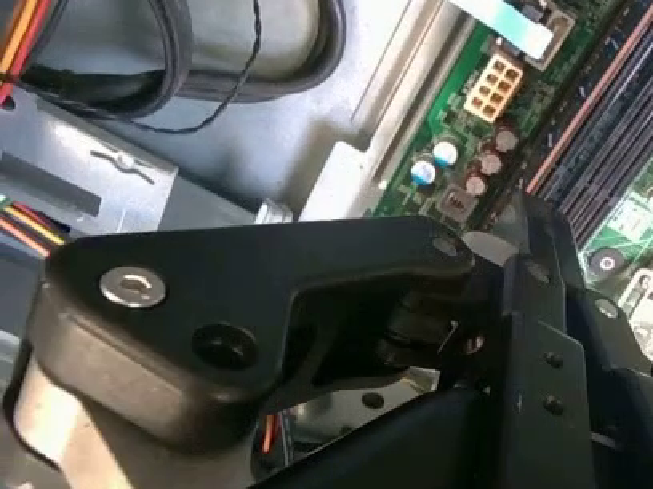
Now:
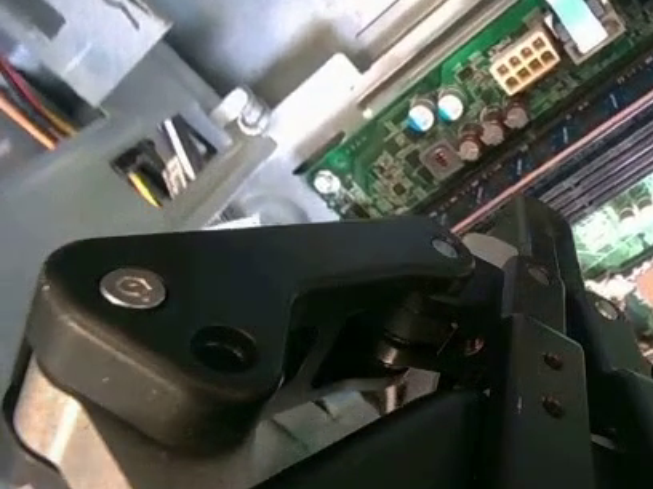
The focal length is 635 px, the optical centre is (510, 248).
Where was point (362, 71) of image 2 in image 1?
[363, 149]
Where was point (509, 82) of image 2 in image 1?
[486, 110]
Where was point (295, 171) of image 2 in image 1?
hidden
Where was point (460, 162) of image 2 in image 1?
[473, 199]
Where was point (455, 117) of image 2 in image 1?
[452, 160]
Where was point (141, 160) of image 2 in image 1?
hidden
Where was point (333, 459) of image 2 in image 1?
on the gripper
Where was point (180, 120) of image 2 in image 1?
hidden
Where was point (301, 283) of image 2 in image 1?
on the gripper
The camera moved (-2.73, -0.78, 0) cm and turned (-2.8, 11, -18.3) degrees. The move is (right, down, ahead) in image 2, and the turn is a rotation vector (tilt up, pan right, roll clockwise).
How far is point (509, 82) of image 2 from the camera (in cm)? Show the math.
Match in image 1: (486, 110)
Lens distortion: small
Corrected for the turn = (486, 110) rotated by (2.8, -11, 18.3) degrees = (414, 54)
Parallax in x = 414 − 509 = -95 px
Pixels from centre = 414 − 510 = -96 px
Depth = (focal length × move right − pixels from centre × move ahead) / parallax = (635 × (-2.73) − (-96) × 0) / (-95) = (-1733.55 − 0) / (-95) = -1733.55 / (-95) = 18.2 cm
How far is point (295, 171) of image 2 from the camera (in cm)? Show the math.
Match in image 1: hidden, so can't triangulate
Depth by eye ≈ 22.2 cm
